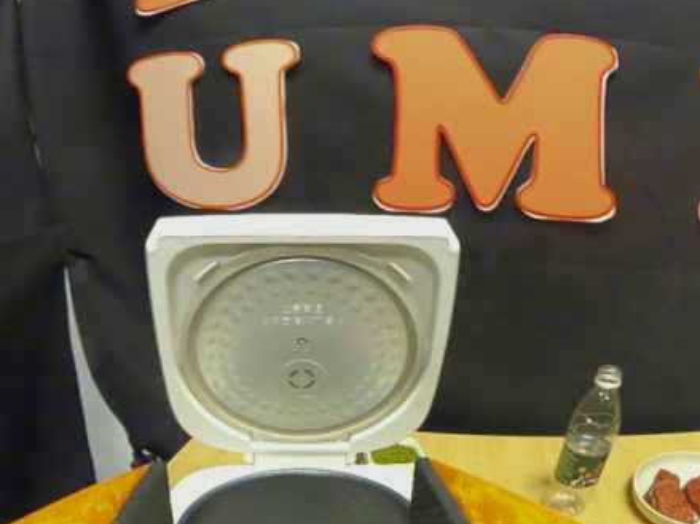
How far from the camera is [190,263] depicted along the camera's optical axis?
38.0cm

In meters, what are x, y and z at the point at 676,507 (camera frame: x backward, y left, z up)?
(-0.487, -0.438, -0.349)

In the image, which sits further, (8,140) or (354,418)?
(8,140)

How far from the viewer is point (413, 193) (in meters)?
0.752

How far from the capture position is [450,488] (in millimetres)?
125

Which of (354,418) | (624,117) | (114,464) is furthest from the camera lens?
(114,464)

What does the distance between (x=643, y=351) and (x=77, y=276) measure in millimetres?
1105

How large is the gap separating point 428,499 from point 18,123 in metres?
1.060

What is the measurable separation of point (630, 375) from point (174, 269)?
71.5 cm

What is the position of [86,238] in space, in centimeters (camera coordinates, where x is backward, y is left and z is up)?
(-97.0, 55.1, 6.0)

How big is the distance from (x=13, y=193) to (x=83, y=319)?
358mm

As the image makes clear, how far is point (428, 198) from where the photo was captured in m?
0.749

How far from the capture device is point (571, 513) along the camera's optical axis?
0.530m

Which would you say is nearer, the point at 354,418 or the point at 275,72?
the point at 354,418

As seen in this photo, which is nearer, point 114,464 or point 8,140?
point 8,140

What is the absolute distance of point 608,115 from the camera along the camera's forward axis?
2.147 feet

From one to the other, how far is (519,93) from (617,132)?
16.2cm

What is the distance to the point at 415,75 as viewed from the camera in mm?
706

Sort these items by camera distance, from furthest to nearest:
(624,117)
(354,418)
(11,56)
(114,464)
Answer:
(114,464) > (11,56) > (624,117) > (354,418)

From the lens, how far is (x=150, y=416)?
1090mm

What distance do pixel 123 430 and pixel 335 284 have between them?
1.004m

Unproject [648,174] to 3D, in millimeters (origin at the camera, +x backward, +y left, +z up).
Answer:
(-658, -448, 146)

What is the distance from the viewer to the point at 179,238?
1.200 feet
